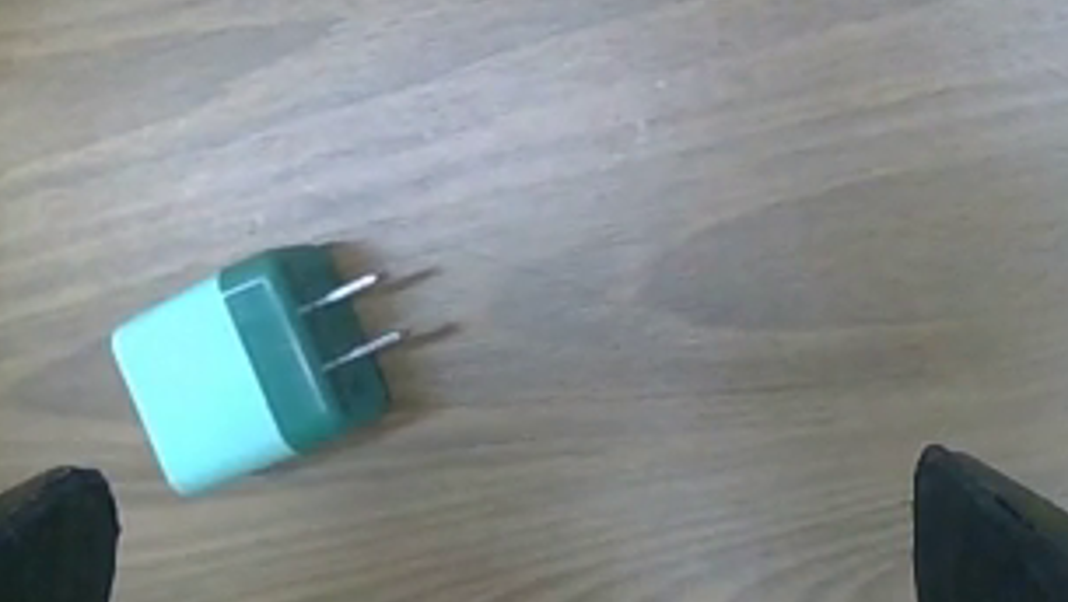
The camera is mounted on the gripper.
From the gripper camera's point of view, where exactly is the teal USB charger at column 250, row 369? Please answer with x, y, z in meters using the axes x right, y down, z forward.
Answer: (-0.062, 0.012, 0.281)
